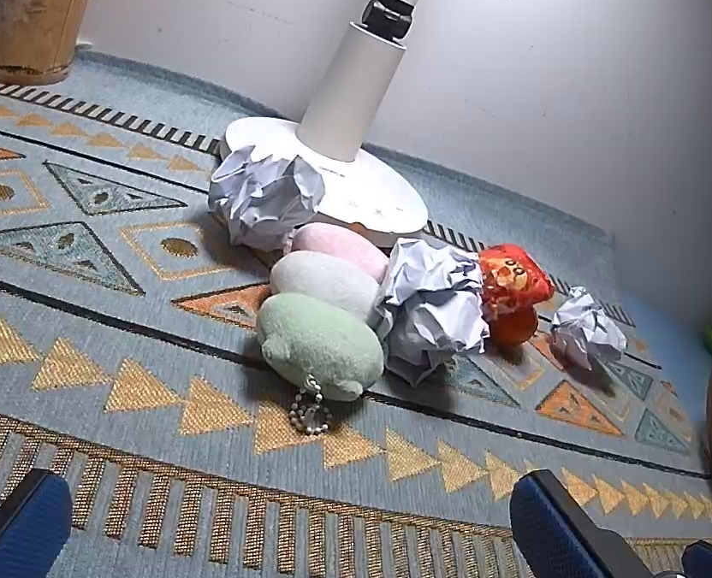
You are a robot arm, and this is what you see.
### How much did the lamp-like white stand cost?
I can't tell its price from the photo.

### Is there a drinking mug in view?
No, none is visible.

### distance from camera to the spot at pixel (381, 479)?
0.189m

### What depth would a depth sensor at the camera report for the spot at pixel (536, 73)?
0.439m

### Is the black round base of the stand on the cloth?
The stand's round base is on the cloth, but it is white, not black.

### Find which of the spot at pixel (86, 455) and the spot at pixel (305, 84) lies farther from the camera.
the spot at pixel (305, 84)

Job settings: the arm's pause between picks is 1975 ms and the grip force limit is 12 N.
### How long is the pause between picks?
1975 ms

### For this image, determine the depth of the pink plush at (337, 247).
0.255m

